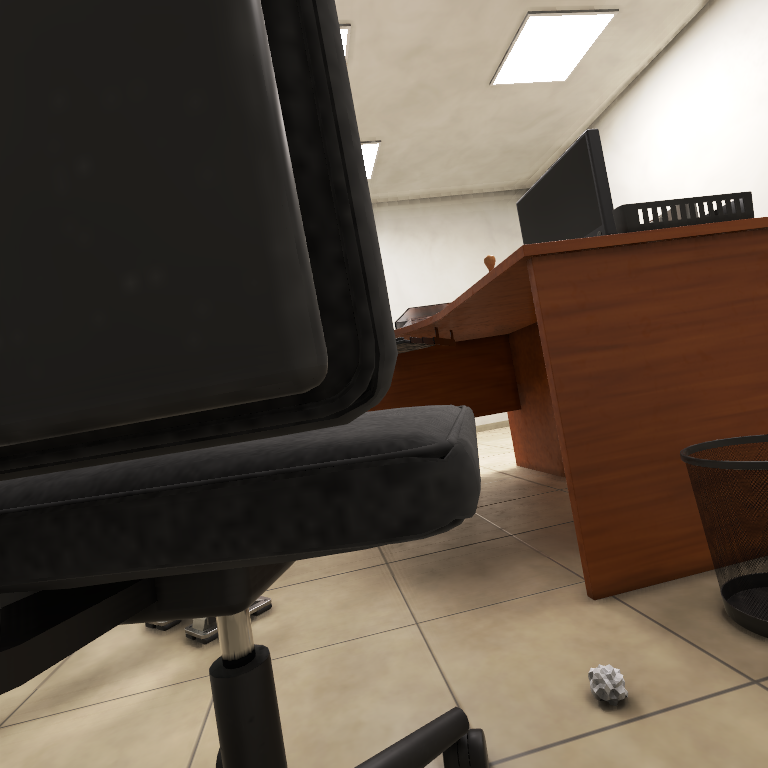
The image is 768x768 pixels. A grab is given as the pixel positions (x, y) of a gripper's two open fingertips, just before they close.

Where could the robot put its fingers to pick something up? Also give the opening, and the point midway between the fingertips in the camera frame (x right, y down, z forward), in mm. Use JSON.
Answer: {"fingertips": [[584, 677], [635, 704]], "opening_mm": 81, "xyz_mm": [322, 438, 658]}

